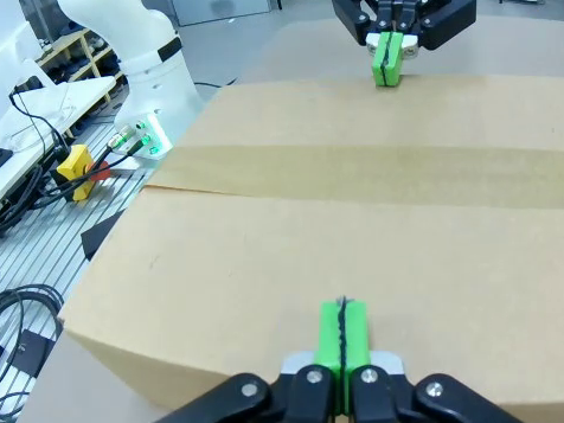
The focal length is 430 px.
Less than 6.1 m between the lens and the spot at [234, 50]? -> yes
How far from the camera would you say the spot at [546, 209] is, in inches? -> about 7.3 in
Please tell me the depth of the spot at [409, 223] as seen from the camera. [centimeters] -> about 20.0 cm
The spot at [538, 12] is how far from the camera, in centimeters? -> about 268.7 cm
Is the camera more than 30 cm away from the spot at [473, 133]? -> no
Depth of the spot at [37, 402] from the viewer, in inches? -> about 11.3 in
